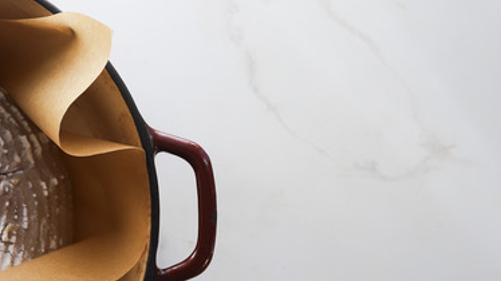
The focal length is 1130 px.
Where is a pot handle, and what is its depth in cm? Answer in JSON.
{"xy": [204, 209], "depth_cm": 55.4}
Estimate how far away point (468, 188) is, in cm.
68.7
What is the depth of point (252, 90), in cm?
67.8
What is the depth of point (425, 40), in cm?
68.6
